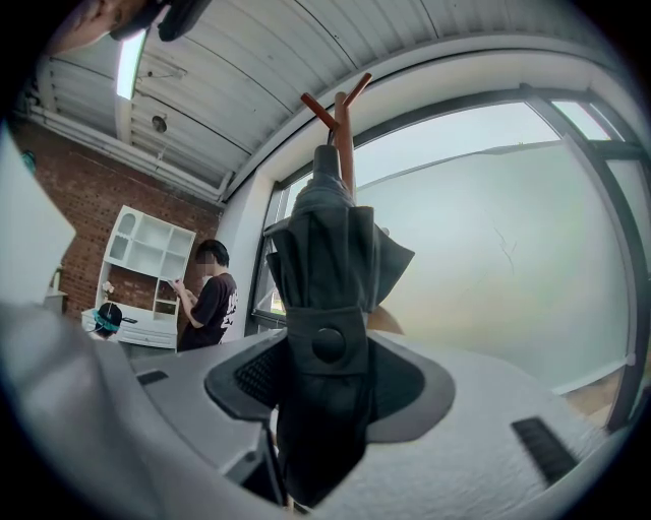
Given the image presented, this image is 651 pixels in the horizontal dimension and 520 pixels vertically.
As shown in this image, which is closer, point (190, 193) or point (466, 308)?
point (466, 308)

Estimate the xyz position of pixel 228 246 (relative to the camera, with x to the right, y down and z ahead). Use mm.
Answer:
(-992, -103, 1392)

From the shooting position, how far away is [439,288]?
0.575 metres

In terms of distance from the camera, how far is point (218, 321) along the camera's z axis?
79.2 cm

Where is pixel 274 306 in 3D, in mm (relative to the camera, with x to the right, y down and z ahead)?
(-519, 491, 1428)

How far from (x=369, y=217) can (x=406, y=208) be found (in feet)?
2.673

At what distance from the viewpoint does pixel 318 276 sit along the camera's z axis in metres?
0.086

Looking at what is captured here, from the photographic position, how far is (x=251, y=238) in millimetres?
1433

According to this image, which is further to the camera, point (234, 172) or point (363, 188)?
point (234, 172)

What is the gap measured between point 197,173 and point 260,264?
2.103m

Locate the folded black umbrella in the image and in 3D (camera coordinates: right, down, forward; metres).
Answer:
[329,254], at (0.001, -0.001, 0.086)

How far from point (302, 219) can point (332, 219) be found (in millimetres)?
18

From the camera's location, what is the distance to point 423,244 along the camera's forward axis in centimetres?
66.5

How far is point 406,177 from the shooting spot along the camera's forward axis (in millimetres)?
796

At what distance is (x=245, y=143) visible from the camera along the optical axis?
4.871ft

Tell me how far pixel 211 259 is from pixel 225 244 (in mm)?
693

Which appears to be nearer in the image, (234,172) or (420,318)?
(420,318)

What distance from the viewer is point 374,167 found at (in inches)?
39.22
